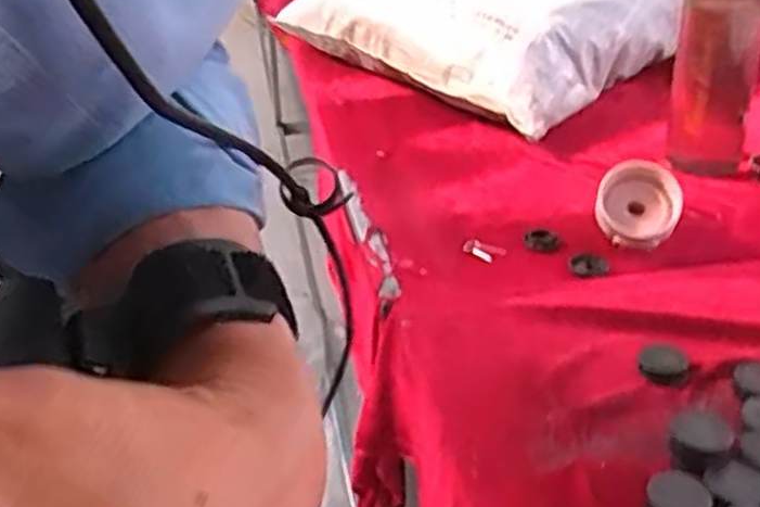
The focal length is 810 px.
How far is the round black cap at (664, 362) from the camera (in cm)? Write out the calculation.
Endpoints: (637, 364), (691, 364)
Actual size ≈ 3.7 cm
Apparent size = 691 - 637 = 54 px
Depth = focal length * actual size / apparent size = 810 * 3.7 / 54 = 55.5 cm
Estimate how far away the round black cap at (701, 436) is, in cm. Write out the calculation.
Endpoints: (668, 433), (734, 433)
Actual size ≈ 3.8 cm
Apparent size = 734 - 668 = 66 px
Depth = focal length * actual size / apparent size = 810 * 3.8 / 66 = 46.6 cm
